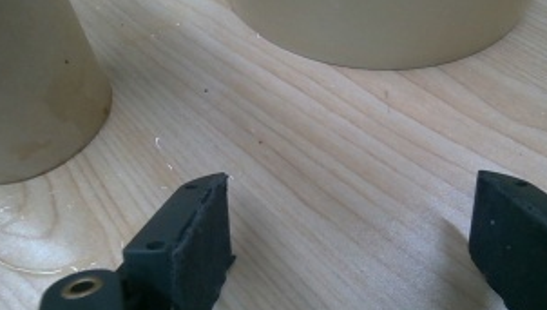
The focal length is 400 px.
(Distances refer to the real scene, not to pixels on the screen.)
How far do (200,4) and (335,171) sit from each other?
0.094m

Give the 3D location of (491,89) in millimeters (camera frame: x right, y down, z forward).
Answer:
(74, -22, 128)

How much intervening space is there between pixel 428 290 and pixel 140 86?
0.374ft

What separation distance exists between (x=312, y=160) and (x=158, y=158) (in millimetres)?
48

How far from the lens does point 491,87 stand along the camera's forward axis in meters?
0.128

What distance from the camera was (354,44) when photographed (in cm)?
12.9

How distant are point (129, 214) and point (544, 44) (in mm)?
153

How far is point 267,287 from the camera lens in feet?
0.331

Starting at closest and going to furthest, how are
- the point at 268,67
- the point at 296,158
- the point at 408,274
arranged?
the point at 408,274
the point at 296,158
the point at 268,67

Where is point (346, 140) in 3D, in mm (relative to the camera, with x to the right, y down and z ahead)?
(23, -5, 123)

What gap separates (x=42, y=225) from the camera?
4.63 inches

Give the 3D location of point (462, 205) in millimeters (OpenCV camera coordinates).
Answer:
(54, 14, 107)

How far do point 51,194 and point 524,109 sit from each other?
0.150m

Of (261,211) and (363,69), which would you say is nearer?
(261,211)

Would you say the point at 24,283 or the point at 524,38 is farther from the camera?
the point at 524,38

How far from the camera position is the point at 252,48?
0.149 metres

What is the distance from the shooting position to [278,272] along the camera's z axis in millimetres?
103

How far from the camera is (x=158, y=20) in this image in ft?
0.531

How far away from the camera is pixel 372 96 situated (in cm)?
13.1

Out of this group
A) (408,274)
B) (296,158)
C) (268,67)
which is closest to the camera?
(408,274)

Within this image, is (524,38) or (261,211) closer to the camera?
(261,211)

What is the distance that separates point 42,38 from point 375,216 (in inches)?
3.85

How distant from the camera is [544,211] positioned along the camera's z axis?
0.066 meters
